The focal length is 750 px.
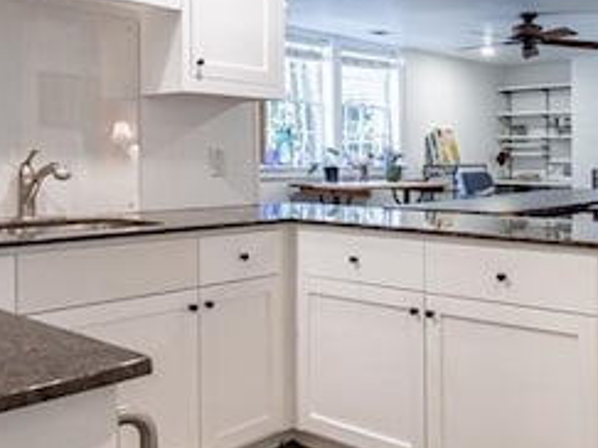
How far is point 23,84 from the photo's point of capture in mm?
2873

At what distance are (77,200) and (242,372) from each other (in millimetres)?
913

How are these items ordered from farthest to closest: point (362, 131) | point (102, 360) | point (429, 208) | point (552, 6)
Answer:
point (362, 131) > point (552, 6) > point (429, 208) > point (102, 360)

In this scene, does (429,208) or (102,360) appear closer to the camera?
(102,360)

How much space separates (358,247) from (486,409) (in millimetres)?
691

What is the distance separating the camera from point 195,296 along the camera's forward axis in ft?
8.64

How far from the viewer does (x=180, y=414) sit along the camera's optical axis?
259cm

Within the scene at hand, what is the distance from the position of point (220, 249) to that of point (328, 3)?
4.03 metres

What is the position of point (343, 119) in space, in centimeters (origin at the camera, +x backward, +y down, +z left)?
(-807, -113, -51)

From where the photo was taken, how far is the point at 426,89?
8.99m

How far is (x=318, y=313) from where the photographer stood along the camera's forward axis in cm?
278

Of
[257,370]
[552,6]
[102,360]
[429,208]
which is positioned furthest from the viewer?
[552,6]

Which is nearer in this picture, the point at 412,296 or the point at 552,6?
the point at 412,296

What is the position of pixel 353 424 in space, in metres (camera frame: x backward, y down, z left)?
(-2.67, 0.69, -0.20)

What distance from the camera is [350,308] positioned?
265 centimetres

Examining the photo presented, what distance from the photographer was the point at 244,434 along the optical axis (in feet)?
9.11

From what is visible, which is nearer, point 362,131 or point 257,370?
point 257,370

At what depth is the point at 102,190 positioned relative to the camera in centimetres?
307

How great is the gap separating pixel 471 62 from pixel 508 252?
7.92 meters

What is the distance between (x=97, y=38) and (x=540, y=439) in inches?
85.6

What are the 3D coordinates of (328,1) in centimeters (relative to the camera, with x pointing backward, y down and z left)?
(-610, -183, -26)

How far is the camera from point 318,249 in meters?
2.76

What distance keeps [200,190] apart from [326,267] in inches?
33.7
